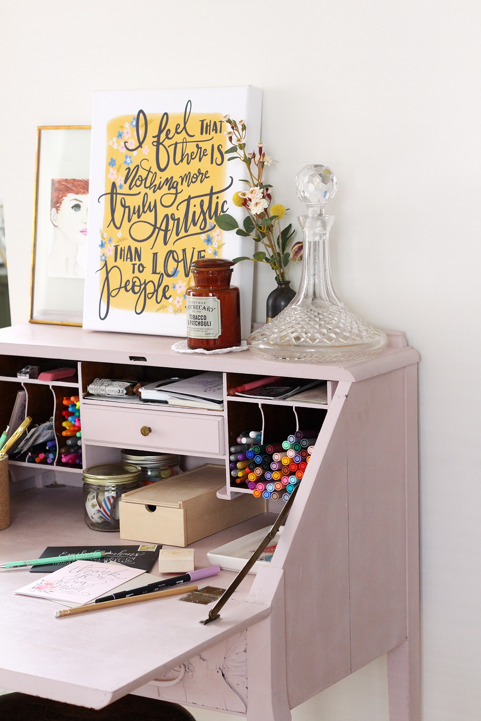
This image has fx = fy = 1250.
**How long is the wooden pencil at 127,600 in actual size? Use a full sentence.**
The object referred to as the wooden pencil at 127,600 is roughly 0.17 m long.

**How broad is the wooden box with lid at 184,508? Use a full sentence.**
Measured across, the wooden box with lid at 184,508 comes to 0.09 m.

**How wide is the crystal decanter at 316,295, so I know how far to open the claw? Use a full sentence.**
Width-wise, the crystal decanter at 316,295 comes in at 0.17 m.

